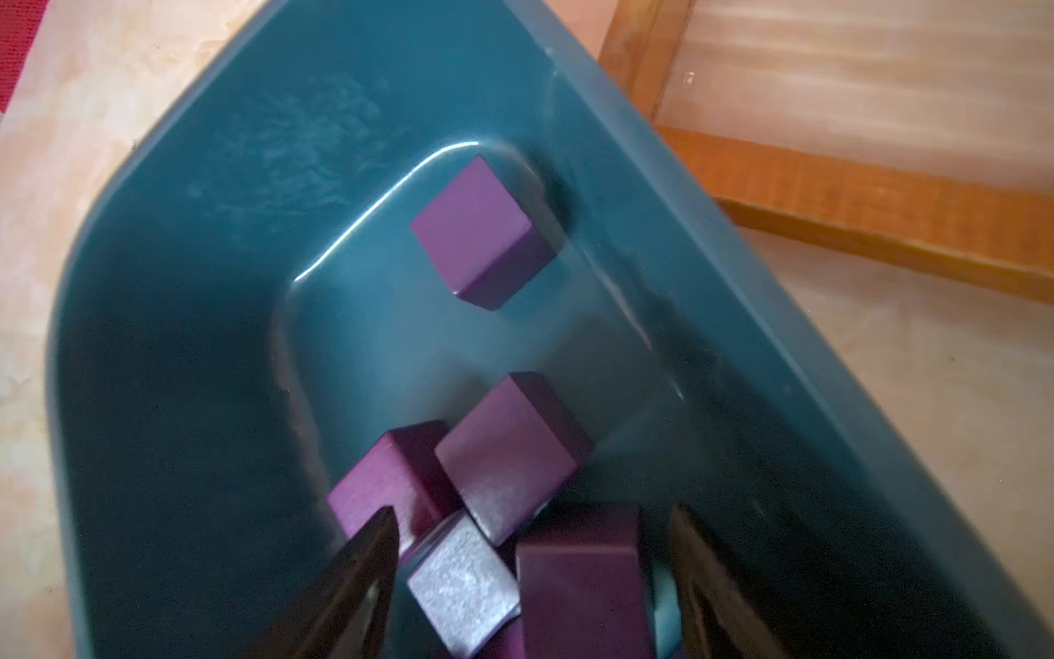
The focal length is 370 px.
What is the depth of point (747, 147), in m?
0.10
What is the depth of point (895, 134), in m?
0.10
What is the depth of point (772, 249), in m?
0.11
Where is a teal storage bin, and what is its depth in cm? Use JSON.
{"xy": [171, 342], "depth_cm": 13.0}
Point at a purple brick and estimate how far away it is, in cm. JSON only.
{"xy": [582, 588], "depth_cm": 8.5}
